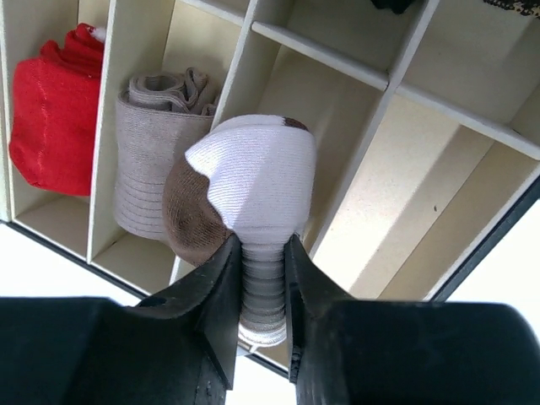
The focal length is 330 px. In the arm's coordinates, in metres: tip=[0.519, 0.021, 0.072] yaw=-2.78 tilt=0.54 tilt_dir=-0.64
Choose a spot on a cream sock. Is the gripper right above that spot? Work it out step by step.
Cream sock: at (252, 173)
Spot straight below the gripper: (265, 241)
Gap right in the image ~ -0.002 m
Gap up in the image ~ 0.035 m
Image right, in the arm's axes = (cos(yaw), sin(yaw)) = (cos(-2.78), sin(-2.78)) = (-0.935, -0.354)
Image up, in the arm's axes = (-sin(yaw), cos(yaw)) = (0.354, -0.935)
Move = gap right * image right + gap up * image up = -0.002 * (-0.935, -0.354) + 0.035 * (0.354, -0.935) = (0.014, -0.032) m
New position = tip + move = (0.519, 0.021) + (0.014, -0.032) = (0.533, -0.011) m
Distance to move = sqrt(0.014**2 + (-0.032)**2) = 0.035 m
Lined up (within 0.02 m)? 0.035 >= 0.02, so no
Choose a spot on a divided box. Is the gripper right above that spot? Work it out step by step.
Divided box: at (383, 89)
Spot straight below the gripper: (265, 241)
Gap right in the image ~ 0.043 m
Gap up in the image ~ 0.065 m
Image right, in the arm's axes = (cos(yaw), sin(yaw)) = (cos(-2.78), sin(-2.78)) = (-0.935, -0.354)
Image up, in the arm's axes = (-sin(yaw), cos(yaw)) = (0.354, -0.935)
Move = gap right * image right + gap up * image up = 0.043 * (-0.935, -0.354) + 0.065 * (0.354, -0.935) = (-0.017, -0.076) m
New position = tip + move = (0.519, 0.021) + (-0.017, -0.076) = (0.502, -0.055) m
Distance to move = sqrt((-0.017)**2 + (-0.076)**2) = 0.078 m
Lined up (within 0.02 m)? 0.078 >= 0.02, so no
